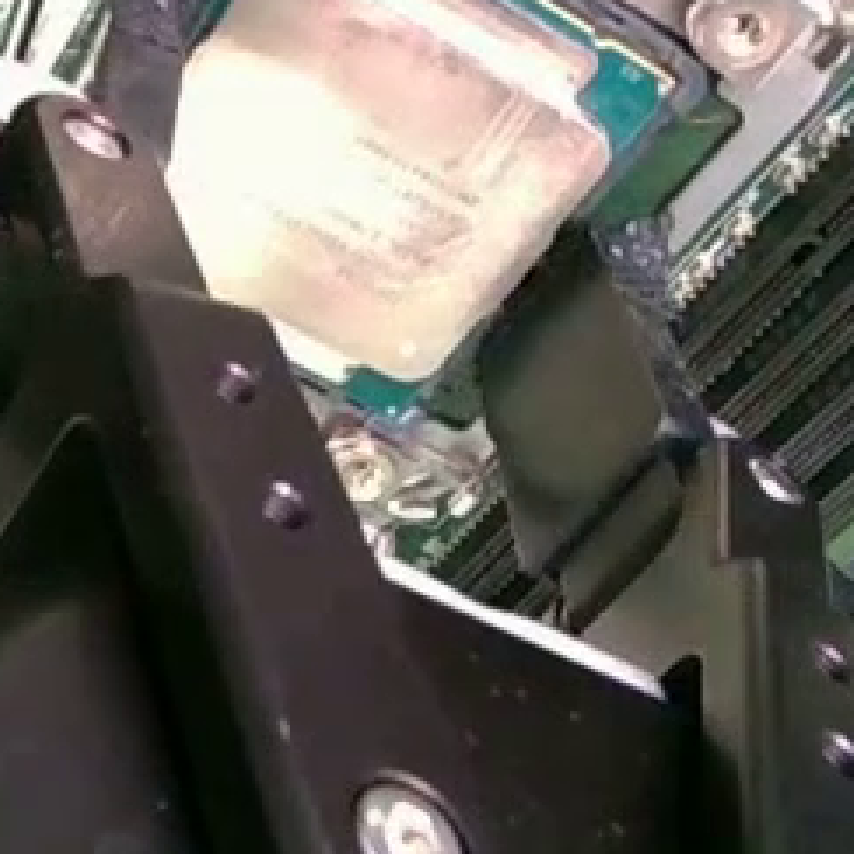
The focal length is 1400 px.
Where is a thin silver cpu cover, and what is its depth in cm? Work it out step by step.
Position in the image: (390, 145)
Edge pixels: (203, 42), (530, 264)
Apparent span = √((530 − 203)² + (264 − 42)²) = 395 px
Real span ≈ 4.3 cm
Depth = focal length × real span ÷ apparent span = 1400 × 4.3 ÷ 395 = 15.2 cm
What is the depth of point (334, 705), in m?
0.067
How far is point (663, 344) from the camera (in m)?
0.135
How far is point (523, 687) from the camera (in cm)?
8.5
